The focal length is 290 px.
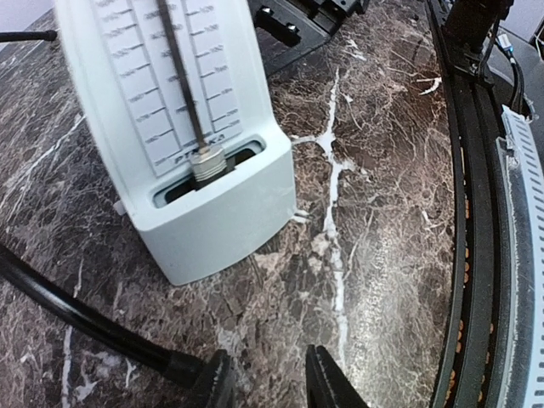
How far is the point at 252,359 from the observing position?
14.6 cm

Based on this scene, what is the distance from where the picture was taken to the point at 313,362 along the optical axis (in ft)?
0.26

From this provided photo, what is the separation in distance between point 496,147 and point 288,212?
228 mm

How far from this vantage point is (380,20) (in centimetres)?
32.3

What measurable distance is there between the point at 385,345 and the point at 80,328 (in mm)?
163

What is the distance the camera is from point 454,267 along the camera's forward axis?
17.0cm

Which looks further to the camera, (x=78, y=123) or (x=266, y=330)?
(x=78, y=123)

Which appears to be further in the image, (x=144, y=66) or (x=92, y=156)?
(x=92, y=156)

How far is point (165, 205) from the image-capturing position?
0.12 metres

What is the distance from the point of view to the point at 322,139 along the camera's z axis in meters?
0.22

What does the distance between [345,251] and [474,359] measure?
12.0 centimetres

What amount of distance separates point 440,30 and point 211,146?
404 mm

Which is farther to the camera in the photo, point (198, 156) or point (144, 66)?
point (198, 156)

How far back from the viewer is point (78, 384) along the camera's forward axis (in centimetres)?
13.0

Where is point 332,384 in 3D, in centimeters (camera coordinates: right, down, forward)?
(1.8, 4.7, 6.6)

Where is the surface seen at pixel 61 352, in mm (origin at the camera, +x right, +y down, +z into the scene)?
(-130, 94, 139)

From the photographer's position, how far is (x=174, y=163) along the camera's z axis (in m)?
0.12
